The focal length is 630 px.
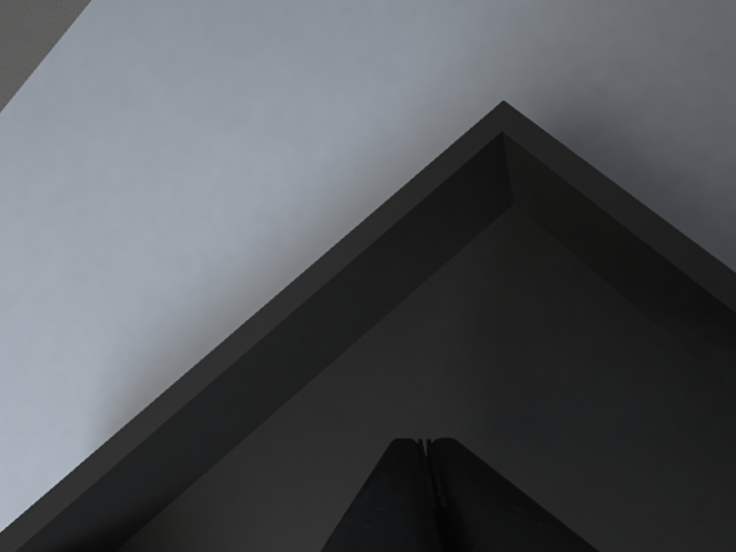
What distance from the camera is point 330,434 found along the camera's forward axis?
0.499 ft

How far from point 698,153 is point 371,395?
101mm

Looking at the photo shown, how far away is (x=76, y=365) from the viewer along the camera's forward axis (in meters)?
0.186

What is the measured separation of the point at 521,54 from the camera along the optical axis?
18.4 centimetres

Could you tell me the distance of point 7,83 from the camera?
4.582 ft

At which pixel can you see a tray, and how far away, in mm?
(485, 354), 149 mm

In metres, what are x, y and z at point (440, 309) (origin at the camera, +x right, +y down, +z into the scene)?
(0.018, 0.008, 0.157)

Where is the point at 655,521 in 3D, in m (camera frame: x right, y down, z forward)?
(0.058, 0.049, 0.125)

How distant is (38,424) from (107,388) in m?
0.023

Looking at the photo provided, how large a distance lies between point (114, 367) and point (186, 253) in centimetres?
3.9

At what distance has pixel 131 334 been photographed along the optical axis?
18.4cm

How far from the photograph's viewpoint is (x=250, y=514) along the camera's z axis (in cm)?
15.0

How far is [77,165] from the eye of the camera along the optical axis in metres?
0.219

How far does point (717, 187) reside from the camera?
0.152 m

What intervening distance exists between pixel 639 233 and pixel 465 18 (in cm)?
10.8
